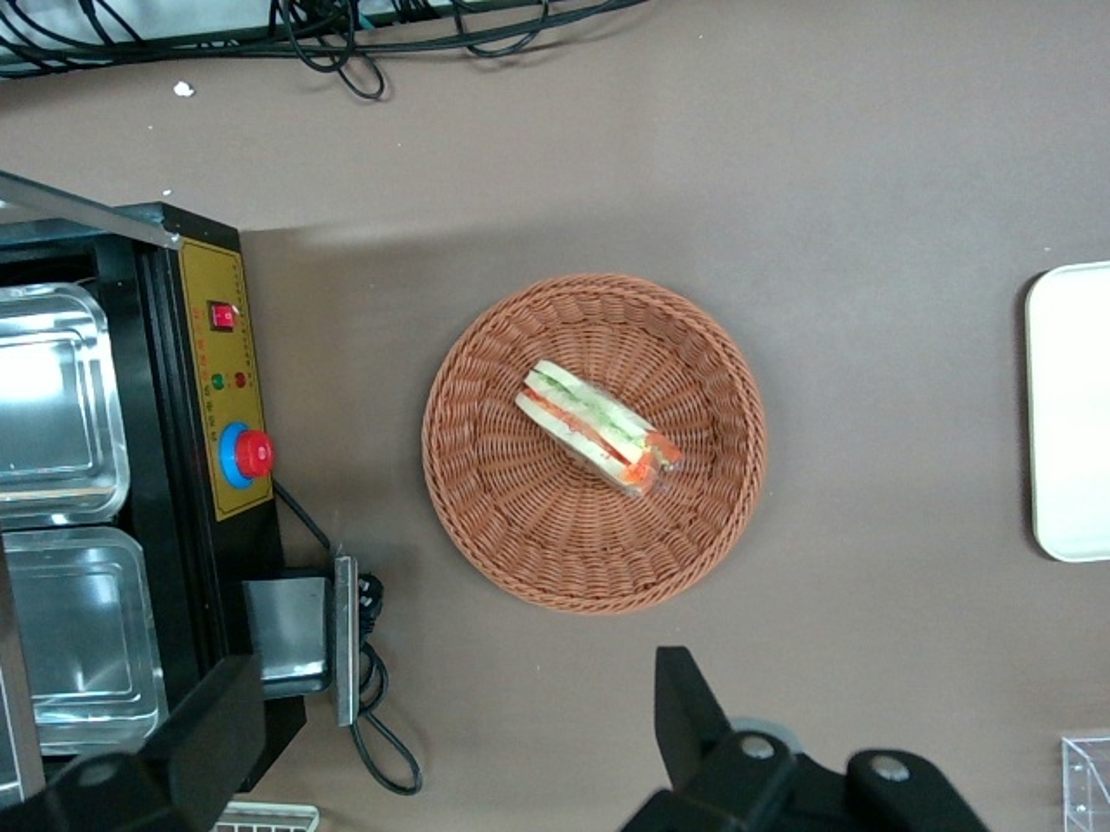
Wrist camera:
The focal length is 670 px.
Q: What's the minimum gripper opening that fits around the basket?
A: 29.3 centimetres
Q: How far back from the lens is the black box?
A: 52.3 centimetres
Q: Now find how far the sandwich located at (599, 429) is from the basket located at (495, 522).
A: 16.0 centimetres
